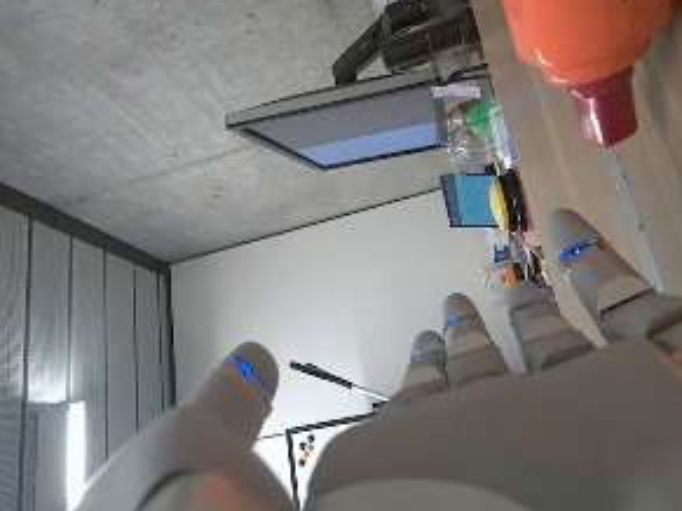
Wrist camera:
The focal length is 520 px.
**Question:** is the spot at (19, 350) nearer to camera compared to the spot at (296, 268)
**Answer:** Yes.

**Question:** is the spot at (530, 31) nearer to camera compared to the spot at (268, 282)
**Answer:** Yes.

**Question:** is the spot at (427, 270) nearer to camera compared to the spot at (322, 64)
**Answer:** No.

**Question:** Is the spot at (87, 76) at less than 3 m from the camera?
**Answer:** Yes.

